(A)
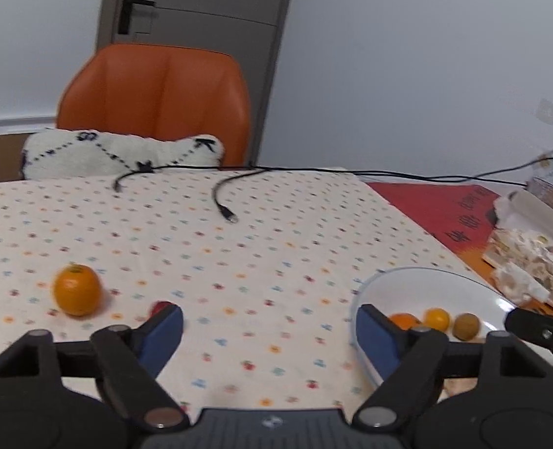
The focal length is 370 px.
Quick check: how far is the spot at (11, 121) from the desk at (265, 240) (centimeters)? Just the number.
151.1
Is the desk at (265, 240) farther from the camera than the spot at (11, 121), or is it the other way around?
spot at (11, 121)
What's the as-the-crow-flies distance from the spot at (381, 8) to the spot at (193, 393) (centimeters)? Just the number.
132.8
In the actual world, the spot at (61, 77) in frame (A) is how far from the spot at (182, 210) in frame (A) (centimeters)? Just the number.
135.6
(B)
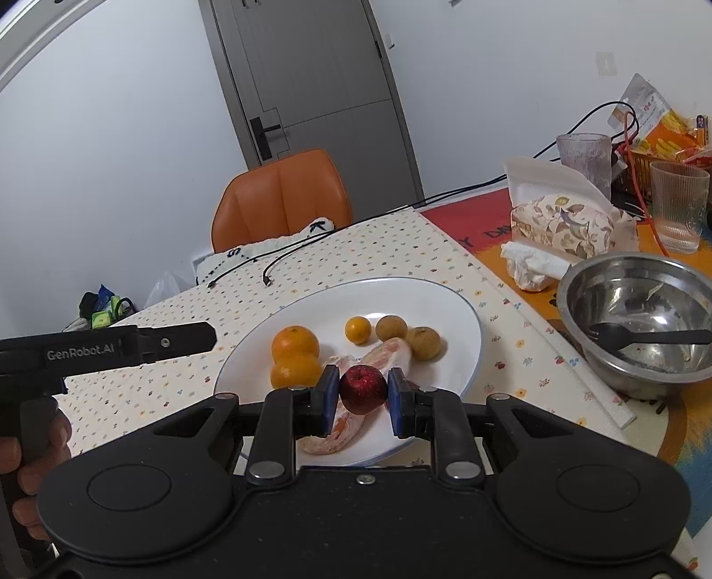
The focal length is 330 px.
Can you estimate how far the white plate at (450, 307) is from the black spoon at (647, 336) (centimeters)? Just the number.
16.5
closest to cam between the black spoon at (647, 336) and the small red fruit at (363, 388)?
small red fruit
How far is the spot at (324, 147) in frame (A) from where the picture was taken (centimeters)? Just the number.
146.5
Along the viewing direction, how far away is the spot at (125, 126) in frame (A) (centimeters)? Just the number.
82.7
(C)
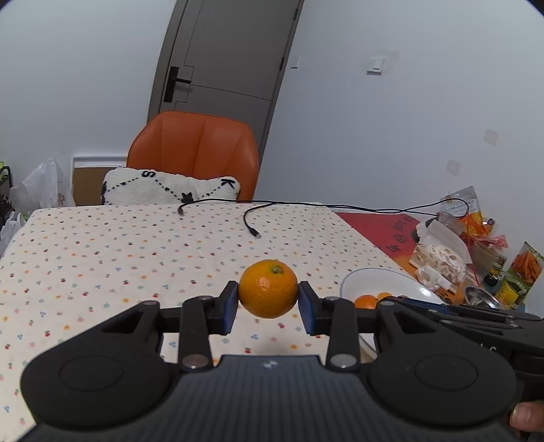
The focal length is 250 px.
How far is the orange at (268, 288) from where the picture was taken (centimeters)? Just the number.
13.9
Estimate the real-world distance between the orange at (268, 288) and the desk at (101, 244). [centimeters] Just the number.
30.8
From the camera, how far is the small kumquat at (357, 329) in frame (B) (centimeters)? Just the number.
28.8
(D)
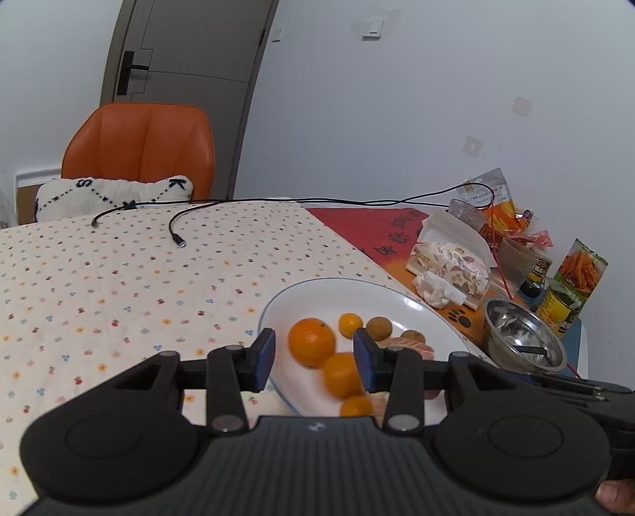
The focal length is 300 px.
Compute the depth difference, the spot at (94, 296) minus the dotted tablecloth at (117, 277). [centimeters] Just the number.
-3.8
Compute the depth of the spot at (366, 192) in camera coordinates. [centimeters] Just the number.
108.8
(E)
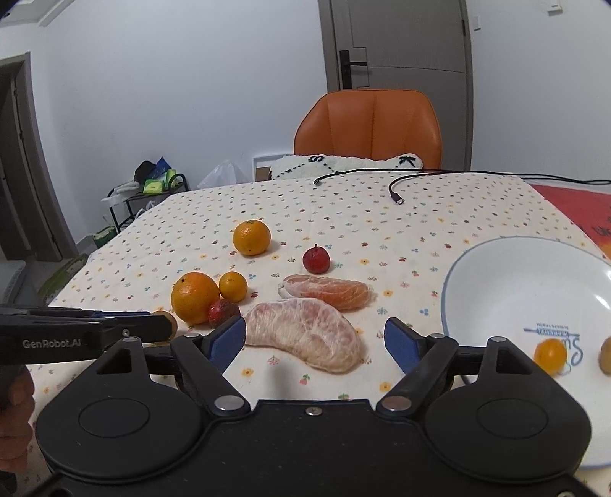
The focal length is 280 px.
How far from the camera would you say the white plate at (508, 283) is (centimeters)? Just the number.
19.4
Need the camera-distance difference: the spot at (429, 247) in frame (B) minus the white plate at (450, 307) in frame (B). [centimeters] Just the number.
18.8
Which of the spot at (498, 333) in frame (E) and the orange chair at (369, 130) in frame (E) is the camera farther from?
orange chair at (369, 130) in frame (E)
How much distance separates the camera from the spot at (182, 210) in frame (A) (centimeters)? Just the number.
41.4
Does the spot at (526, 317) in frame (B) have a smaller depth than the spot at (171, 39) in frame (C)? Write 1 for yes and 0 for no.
1
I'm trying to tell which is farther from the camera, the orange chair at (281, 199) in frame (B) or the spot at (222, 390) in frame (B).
orange chair at (281, 199) in frame (B)
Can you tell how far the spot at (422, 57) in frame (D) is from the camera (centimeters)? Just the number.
80.9
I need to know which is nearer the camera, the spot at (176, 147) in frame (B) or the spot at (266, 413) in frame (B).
spot at (266, 413) in frame (B)
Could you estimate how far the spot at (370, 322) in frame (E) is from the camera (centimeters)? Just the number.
20.4
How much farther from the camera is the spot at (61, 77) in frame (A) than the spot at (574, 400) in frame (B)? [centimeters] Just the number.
111.9
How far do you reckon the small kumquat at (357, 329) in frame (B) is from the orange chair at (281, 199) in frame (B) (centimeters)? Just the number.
81.7
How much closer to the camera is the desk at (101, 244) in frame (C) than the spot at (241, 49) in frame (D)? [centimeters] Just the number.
107.5
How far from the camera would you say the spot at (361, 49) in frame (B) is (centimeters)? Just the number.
147.7
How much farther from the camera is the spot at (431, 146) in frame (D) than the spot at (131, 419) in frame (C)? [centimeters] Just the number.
82.8
